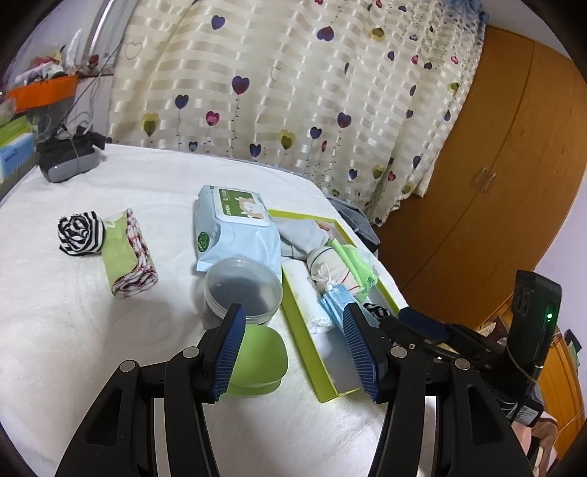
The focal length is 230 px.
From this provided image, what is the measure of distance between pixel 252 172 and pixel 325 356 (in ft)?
1.494

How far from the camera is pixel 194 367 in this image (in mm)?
69

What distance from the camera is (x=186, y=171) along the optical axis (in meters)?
0.415

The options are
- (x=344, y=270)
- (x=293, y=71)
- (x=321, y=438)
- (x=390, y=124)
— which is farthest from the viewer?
(x=390, y=124)

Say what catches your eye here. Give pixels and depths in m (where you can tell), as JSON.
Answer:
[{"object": "wardrobe", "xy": [488, 183]}, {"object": "clear jar", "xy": [241, 289]}, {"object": "green patterned roll", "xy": [128, 252], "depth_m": 0.186}, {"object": "wipes pack", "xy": [234, 224], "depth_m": 0.235}, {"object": "green lid", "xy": [256, 361], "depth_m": 0.142}, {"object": "box", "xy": [303, 330], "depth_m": 0.215}]

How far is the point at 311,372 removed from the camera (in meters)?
0.198

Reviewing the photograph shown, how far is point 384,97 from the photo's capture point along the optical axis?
702 millimetres

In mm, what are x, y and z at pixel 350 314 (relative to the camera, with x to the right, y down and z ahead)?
(28, 32, 105)

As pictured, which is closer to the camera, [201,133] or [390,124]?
[201,133]

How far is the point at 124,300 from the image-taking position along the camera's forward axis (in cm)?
18.1

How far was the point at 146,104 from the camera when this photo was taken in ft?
1.456

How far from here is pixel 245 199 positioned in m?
0.288

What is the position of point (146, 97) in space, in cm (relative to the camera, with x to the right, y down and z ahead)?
(-41.5, -42.8, 42.9)

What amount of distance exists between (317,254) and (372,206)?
915mm

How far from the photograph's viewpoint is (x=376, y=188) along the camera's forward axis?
1038 millimetres

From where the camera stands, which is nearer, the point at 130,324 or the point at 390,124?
the point at 130,324

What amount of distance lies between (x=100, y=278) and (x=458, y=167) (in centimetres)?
119.8

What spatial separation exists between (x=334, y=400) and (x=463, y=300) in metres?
0.888
